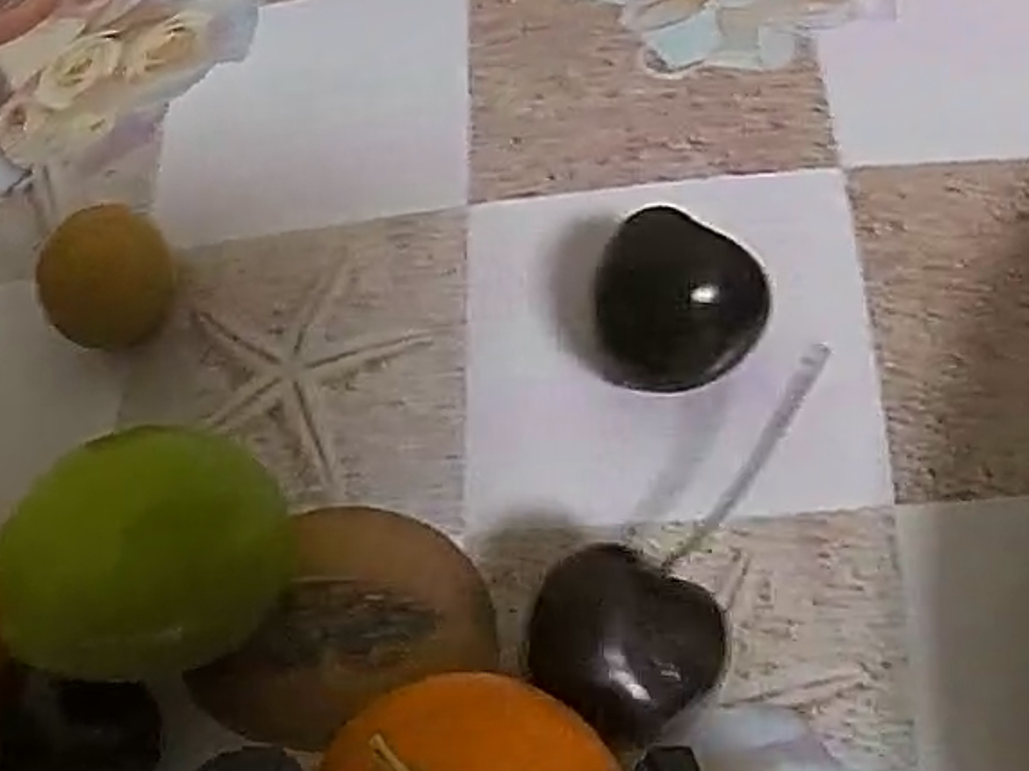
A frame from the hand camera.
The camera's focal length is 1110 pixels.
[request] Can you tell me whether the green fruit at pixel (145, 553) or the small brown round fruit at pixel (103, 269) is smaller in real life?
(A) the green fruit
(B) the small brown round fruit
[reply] (B) the small brown round fruit
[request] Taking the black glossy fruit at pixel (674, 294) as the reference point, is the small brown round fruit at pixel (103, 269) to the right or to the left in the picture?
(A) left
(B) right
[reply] (A) left
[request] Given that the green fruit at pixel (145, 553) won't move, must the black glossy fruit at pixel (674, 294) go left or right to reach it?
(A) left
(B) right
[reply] (A) left
